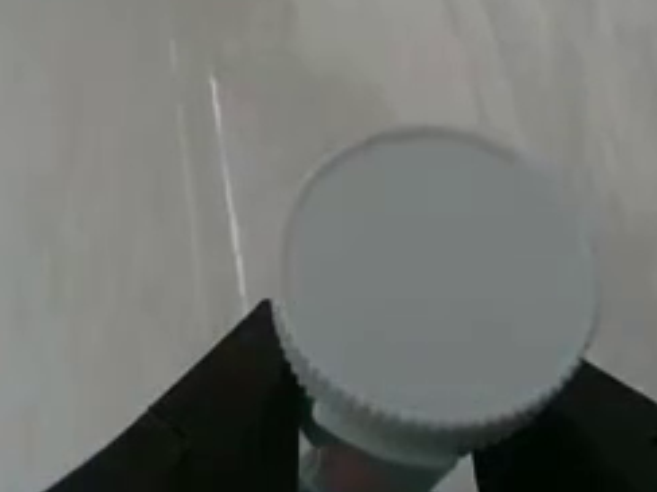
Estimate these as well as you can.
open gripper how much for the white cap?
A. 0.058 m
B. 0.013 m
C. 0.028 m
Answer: C
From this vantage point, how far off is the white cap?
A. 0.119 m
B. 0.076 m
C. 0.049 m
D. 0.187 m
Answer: B
